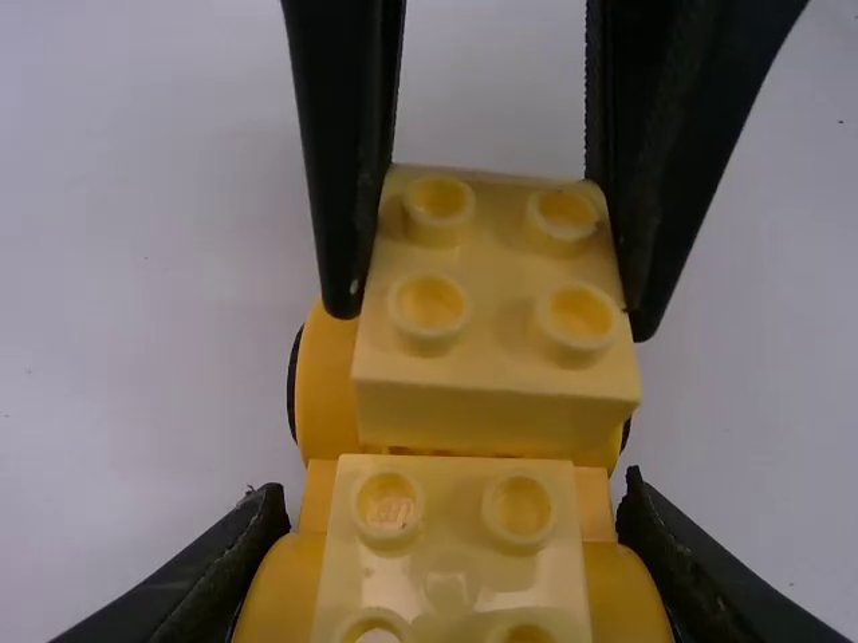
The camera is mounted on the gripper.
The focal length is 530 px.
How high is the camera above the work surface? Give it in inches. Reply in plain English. It's 4.2 inches up.
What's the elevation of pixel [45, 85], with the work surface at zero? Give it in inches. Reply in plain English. Its height is 0.0 inches.
